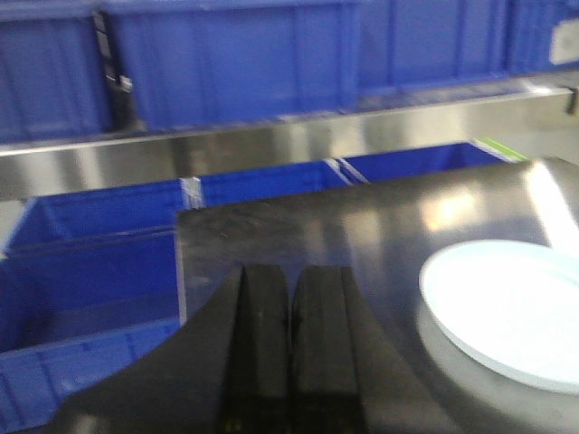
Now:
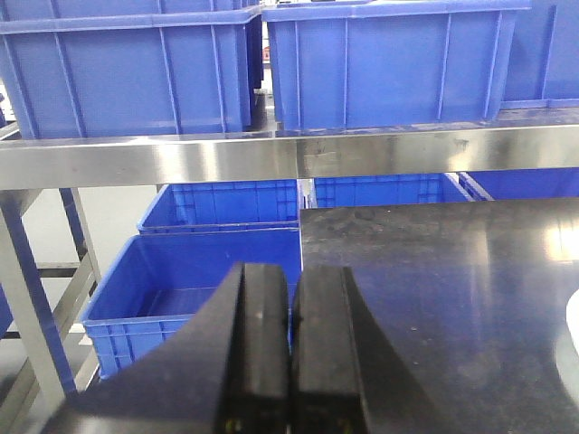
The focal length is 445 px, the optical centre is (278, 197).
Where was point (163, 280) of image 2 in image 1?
[38, 306]
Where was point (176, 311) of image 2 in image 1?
[58, 337]
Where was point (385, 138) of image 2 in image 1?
[254, 132]
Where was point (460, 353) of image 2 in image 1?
hidden
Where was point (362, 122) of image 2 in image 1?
[229, 117]
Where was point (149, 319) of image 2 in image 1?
[25, 351]
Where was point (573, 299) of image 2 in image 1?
[425, 268]
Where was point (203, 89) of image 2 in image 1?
[47, 92]
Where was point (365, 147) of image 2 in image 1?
[234, 142]
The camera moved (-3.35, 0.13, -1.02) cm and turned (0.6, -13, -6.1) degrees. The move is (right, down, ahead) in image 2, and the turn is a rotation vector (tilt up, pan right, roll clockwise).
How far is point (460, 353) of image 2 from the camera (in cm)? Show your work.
Same point in image 1: hidden, so can't triangulate
Estimated depth ~ 36.4 cm
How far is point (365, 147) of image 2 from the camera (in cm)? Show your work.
Same point in image 1: (234, 142)
Lens distortion: small
Without the rotation = (234, 142) rotated by (-0.6, 13, 6.1) degrees = (341, 148)
Shift in x = 341 - 365 = -24 px
Pixels from centre = 341 - 278 = 63 px
Depth = (focal length * move right - pixels from centre * move ahead) / shift = (445 * (-3.35) - 63 * (-1.02)) / (-24) = (-1490.75 - (-64.26)) / (-24) = -1426.49 / (-24) = 59.4 cm
